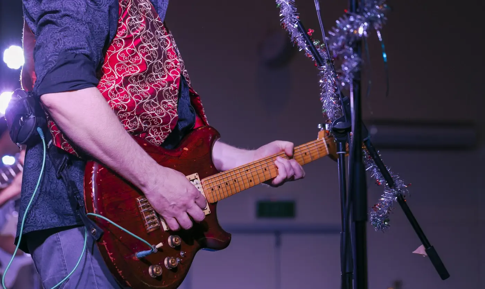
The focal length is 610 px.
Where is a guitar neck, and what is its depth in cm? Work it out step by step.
Position in the image: (259, 171)
Opposite edges: (204, 192), (331, 140)
Span in pixels = sqrt((331 - 204)**2 + (192 - 140)**2) = 137 px
True span ~ 37.0 cm
Distance from the camera = focal length * true span / span in pixels = 610 * 37.0 / 137 = 164.7 cm
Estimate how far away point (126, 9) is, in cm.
142.4
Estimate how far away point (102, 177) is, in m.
1.32
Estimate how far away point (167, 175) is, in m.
1.38
